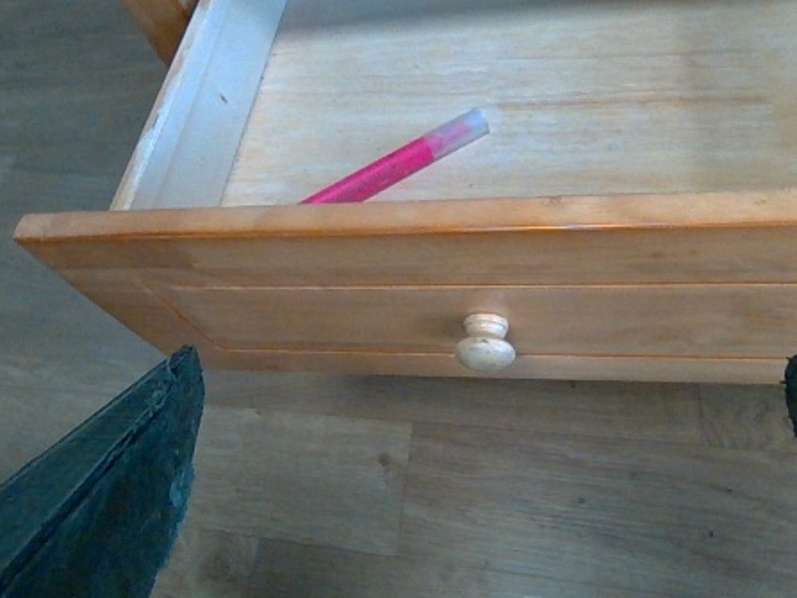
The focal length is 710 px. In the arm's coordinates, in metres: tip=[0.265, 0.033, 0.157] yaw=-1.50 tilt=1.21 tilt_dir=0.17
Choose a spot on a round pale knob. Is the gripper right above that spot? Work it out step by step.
Round pale knob: at (485, 352)
Going straight down, the gripper lands: below the image
Error right in the image ~ -0.024 m
Error up in the image ~ 0.086 m
Image right, in the arm's axes = (cos(yaw), sin(yaw)) = (cos(-1.50), sin(-1.50)) = (0.071, -0.997)
Image up, in the arm's axes = (-sin(yaw), cos(yaw)) = (0.997, 0.071)
Move = error right * image right + error up * image up = -0.024 * (0.071, -0.997) + 0.086 * (0.997, 0.071) = (0.084, 0.030) m
Target = tip + move = (0.265, 0.033) + (0.084, 0.030) = (0.349, 0.063) m
Length of the move = sqrt(0.084**2 + 0.030**2) = 0.089 m
Lined up (within 0.02 m)? 0.089 >= 0.02, so no
